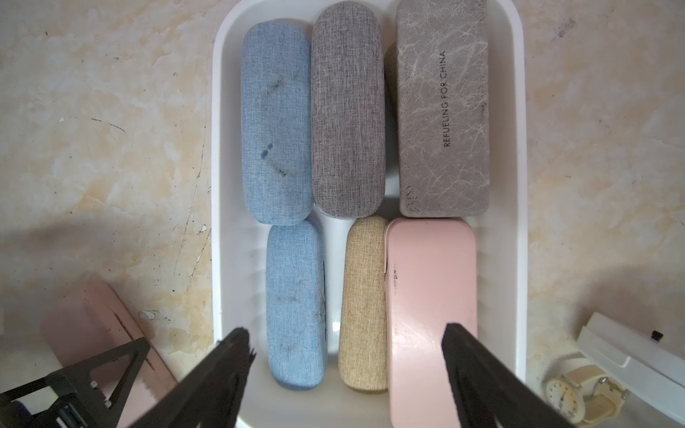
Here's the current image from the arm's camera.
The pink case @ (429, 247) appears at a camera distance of 20 centimeters.
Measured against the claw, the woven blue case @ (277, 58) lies left.
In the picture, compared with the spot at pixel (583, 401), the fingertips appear higher.
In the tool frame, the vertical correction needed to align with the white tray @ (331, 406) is 16 centimeters down.
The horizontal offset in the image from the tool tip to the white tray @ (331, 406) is 1 centimeter to the left.
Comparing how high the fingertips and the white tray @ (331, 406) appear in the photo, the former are higher.
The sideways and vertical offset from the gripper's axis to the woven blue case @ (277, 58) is 6 centimeters to the left and 11 centimeters up.
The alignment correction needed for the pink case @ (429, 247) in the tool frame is 7 centimeters to the right and 3 centimeters down.
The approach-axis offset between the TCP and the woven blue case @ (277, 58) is 18 centimeters.
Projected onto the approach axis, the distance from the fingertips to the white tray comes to 6 centimeters.
